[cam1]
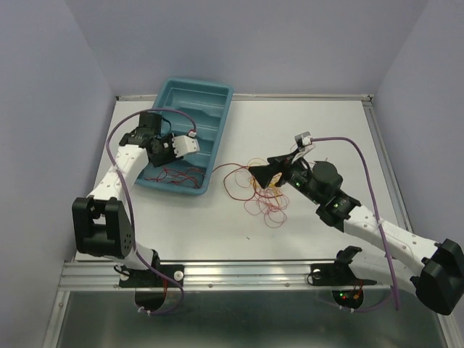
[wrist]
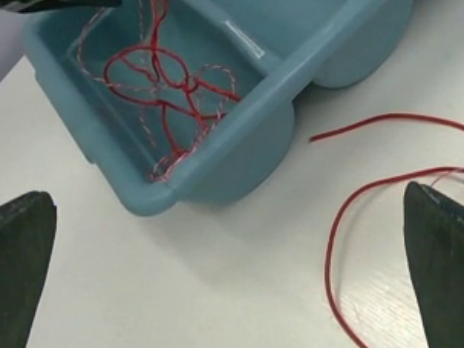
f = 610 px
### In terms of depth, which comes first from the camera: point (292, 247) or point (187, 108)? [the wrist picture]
Going with point (292, 247).

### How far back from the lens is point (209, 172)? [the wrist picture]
Roughly 14.8 inches.

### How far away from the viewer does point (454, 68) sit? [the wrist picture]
Around 16.6 inches.

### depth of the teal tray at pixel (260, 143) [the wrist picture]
Roughly 16.0 inches.

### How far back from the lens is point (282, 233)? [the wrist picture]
Its depth is about 16.8 inches.

